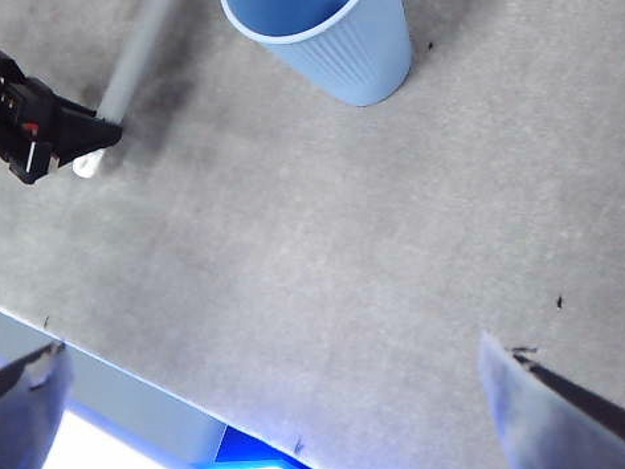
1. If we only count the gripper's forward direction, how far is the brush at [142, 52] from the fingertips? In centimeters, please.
Roughly 35.4 centimeters ahead of the tips.
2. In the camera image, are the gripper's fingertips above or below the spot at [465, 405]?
The gripper's fingertips appear above the spot at [465, 405] in the camera image.
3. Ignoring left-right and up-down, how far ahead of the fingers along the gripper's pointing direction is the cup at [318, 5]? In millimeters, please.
Estimated 270 millimeters.
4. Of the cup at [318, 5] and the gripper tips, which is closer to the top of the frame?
The cup at [318, 5] is closer to the top edge than the gripper tips.
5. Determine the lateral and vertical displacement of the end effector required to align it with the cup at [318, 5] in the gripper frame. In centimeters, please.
In the gripper's frame, pointing the fingers straight at the cup at [318, 5] calls for a shift of 2.3 centimeters to the right and 7.5 centimeters up.
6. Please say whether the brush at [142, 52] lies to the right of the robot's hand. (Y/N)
N
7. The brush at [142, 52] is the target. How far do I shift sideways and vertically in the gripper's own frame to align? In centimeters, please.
It's 10.4 centimeters to the left and 4.3 centimeters up.
